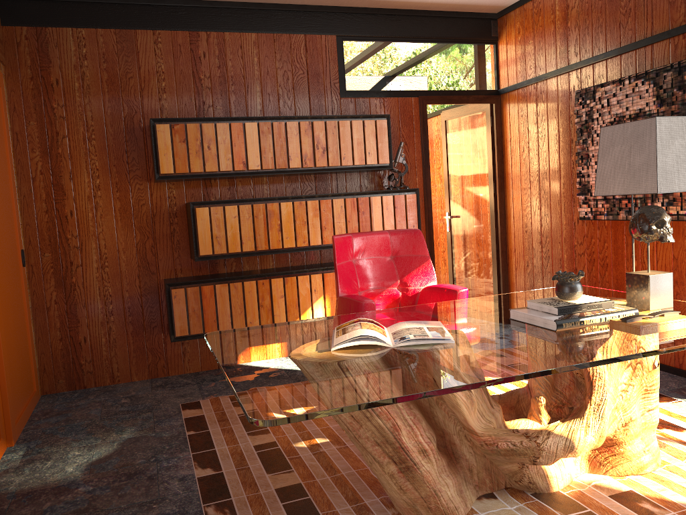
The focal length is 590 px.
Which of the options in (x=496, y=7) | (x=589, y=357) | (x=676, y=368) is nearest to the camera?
(x=589, y=357)

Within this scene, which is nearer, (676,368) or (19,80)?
(676,368)

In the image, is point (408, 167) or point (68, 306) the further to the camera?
point (408, 167)

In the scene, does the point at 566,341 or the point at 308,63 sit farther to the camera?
the point at 308,63

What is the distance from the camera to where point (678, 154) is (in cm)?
216

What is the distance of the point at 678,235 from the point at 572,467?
177 centimetres

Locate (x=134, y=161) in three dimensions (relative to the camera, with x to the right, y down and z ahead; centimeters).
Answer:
(-141, -65, 402)

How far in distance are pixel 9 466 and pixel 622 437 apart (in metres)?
2.72

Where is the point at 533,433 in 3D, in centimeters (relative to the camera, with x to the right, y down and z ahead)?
(69, 64, 216)

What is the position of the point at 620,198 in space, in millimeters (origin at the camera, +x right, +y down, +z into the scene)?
(1726, -370, 3703)

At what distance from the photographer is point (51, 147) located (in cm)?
386

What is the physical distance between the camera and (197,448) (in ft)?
9.44

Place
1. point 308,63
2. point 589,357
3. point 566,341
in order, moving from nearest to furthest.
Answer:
point 589,357 → point 566,341 → point 308,63

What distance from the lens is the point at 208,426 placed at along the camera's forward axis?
3151 mm

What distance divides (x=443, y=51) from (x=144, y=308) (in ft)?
9.91

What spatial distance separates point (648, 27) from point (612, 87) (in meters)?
0.38

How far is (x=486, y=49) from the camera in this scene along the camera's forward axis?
4.86 metres

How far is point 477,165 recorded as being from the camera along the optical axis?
17.0ft

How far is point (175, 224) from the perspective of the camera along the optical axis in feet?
13.6

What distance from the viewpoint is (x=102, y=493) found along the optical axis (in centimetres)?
247

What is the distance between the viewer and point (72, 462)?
2.81 metres

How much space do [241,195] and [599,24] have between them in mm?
2638

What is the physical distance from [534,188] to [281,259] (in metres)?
2.02
